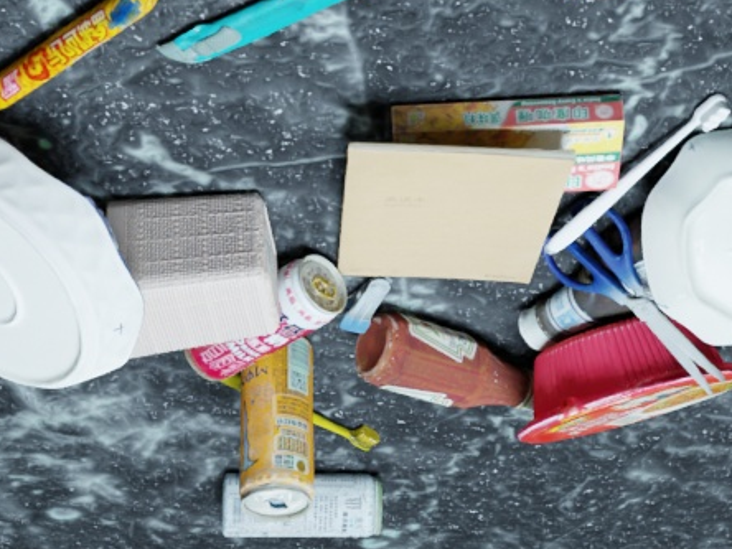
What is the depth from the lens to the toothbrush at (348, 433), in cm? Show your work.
Edge pixels: (233, 375), (378, 445)
True size across the line of sight: about 14.0 cm
Size in pixels = sqrt((378 - 233)^2 + (445 - 375)^2) = 161 px
Focal length: about 1510 px
Distance = focal length * true size / size in pixels = 1510 * 14.0 / 161 = 131.3 cm
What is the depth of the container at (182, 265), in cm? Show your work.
Edge pixels: (123, 261), (273, 234)
True size across the line of sight: about 10.9 cm
Size in pixels = sqrt((273 - 123)^2 + (261 - 234)^2) = 152 px
Distance = focal length * true size / size in pixels = 1510 * 10.9 / 152 = 108.3 cm
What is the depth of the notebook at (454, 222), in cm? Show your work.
Edge pixels: (341, 206), (555, 216)
True size across the line of sight: about 15.2 cm
Size in pixels = sqrt((555 - 341)^2 + (216 - 206)^2) = 214 px
Distance = focal length * true size / size in pixels = 1510 * 15.2 / 214 = 107.3 cm
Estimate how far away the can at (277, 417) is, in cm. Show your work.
Edge pixels: (277, 350), (277, 517)
True size across the line of sight: about 13.3 cm
Size in pixels = 517 - 350 = 167 px
Distance = focal length * true size / size in pixels = 1510 * 13.3 / 167 = 120.3 cm
